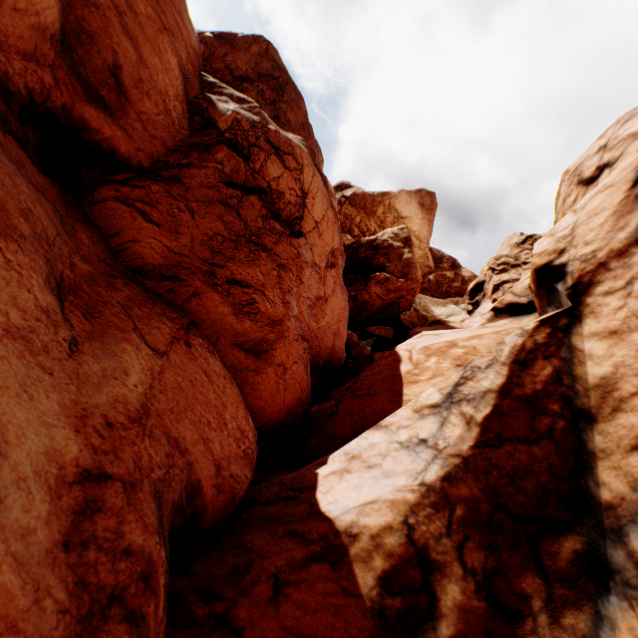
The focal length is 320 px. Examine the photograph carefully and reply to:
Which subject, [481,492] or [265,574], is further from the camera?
[481,492]

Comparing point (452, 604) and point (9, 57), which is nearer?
point (452, 604)

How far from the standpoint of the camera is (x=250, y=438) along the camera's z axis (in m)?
8.13

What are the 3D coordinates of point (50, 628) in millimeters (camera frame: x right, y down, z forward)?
(-2531, 2917, 3006)

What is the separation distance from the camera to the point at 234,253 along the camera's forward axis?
11.7m

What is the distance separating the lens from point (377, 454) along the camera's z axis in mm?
7867

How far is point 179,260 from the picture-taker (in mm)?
9305

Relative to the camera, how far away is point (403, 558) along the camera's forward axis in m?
5.80

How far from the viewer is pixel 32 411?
3953mm

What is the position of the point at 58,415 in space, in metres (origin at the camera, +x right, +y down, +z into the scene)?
(-3.47, 1.28, 4.24)

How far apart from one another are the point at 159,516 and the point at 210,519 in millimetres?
1952

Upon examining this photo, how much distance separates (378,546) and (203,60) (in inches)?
1651

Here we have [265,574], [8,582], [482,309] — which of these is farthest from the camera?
[482,309]

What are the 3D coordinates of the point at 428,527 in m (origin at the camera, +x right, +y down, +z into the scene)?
(2.10, 4.02, 6.14)

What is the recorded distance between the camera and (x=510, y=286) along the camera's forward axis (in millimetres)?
32969

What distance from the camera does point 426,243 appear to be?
52500mm

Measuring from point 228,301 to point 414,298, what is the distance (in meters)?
33.1

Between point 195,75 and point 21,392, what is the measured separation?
17.4 metres

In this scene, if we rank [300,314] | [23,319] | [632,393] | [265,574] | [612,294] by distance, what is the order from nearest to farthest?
1. [23,319]
2. [265,574]
3. [632,393]
4. [612,294]
5. [300,314]

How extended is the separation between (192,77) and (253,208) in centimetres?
703

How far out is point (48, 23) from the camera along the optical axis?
27.9 feet

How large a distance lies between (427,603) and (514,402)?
13.8 feet

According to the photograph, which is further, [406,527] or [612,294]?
[612,294]
